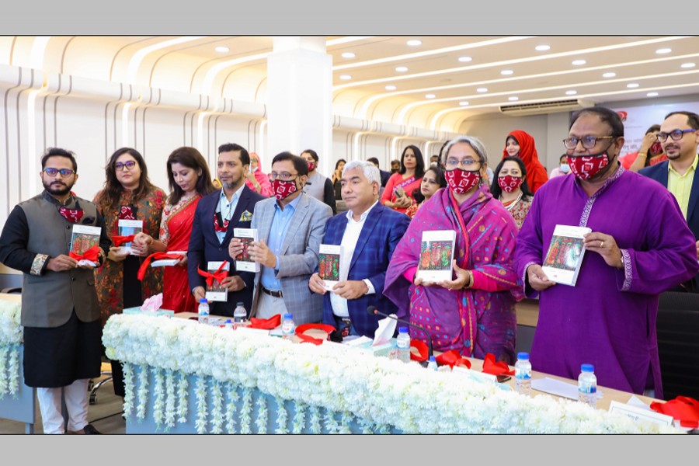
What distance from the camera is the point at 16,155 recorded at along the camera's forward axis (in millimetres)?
7812

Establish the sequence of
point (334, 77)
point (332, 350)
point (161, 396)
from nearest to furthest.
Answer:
point (332, 350) < point (161, 396) < point (334, 77)

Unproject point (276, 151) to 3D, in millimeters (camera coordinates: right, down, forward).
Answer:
(-950, -1050, 7629)

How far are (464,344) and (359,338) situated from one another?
1.50ft

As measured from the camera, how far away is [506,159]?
4469 mm

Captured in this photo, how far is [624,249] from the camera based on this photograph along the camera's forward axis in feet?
6.78

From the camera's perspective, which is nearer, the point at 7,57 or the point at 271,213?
the point at 271,213

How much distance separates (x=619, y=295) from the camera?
7.00 ft

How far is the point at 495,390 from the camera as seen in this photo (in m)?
1.83

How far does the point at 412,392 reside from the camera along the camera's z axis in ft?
6.29

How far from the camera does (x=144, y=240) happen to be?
3.71 m

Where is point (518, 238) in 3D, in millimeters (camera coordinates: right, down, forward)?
(703, 21, 2453)

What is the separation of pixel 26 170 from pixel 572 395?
798cm

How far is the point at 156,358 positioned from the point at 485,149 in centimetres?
176

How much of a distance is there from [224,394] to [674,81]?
42.3ft

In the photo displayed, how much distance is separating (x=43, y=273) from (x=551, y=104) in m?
13.9

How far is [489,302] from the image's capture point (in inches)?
98.2

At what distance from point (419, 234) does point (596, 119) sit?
88cm

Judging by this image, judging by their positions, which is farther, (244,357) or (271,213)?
(271,213)

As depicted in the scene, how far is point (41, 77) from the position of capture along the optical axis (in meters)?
7.55

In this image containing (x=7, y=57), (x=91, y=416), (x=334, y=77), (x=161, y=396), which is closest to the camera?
(x=161, y=396)

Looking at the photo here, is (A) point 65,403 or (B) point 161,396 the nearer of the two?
(B) point 161,396

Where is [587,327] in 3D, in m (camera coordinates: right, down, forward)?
(0.87, 0.35, 2.16)
